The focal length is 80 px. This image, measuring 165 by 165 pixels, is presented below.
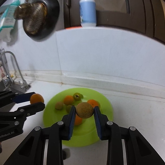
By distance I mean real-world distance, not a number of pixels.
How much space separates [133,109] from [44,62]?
0.447m

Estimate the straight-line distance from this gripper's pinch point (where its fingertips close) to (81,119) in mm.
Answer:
82

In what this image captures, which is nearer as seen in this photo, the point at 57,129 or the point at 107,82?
the point at 57,129

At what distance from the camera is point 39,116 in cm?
22.6

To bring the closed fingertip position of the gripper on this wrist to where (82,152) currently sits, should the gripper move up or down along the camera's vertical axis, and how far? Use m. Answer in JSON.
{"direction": "down", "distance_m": 0.127}

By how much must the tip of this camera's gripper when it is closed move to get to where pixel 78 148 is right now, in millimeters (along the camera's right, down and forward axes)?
(-16, 120, 17)

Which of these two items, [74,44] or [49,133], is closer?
[49,133]

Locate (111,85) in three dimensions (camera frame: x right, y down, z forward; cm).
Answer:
(11.8, 1.2, 30.8)

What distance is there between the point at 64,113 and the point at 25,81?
0.317 meters

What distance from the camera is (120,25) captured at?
0.739 ft

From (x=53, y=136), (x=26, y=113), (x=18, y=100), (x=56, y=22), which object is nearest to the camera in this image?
(x=53, y=136)

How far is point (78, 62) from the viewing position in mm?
309

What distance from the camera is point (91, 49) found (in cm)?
26.5

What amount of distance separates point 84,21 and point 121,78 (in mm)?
262

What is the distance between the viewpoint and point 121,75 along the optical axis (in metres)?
0.282

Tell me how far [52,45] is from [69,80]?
0.177 m

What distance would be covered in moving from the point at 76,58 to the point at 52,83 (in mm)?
190

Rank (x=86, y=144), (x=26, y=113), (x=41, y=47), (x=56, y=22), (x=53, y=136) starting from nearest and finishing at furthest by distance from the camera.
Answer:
1. (x=53, y=136)
2. (x=26, y=113)
3. (x=86, y=144)
4. (x=56, y=22)
5. (x=41, y=47)

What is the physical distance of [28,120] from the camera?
20.9 centimetres

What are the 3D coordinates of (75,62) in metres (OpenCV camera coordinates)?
(-0.029, -0.080, 0.315)

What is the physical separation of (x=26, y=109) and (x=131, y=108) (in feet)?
1.008

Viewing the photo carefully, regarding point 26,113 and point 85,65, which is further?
point 85,65

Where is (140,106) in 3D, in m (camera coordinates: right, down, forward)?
(0.224, 0.089, 0.232)

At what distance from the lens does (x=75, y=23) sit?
10.76 inches

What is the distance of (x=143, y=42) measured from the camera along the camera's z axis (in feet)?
0.597

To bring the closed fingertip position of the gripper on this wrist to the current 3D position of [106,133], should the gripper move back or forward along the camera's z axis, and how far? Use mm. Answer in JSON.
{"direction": "back", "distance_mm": 65}

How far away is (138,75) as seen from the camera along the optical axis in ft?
0.841
